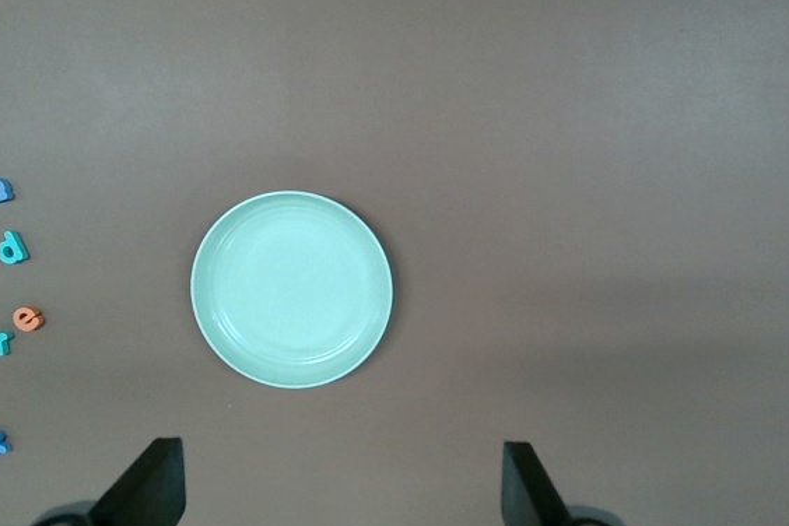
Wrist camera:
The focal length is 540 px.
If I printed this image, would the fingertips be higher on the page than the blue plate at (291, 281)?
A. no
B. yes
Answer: A. no
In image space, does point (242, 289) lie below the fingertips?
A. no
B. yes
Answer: A. no
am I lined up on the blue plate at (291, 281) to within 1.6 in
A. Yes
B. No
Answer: B. No
